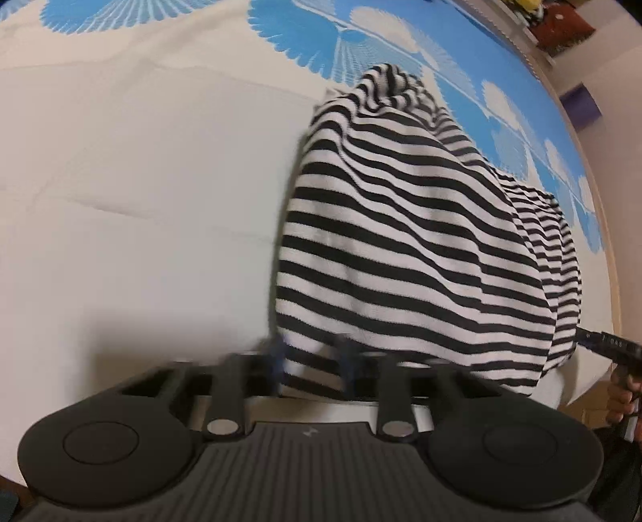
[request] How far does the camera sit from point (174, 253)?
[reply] 17.5 cm
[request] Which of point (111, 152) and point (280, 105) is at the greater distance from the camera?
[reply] Point (280, 105)
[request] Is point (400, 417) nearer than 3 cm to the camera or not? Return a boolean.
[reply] False
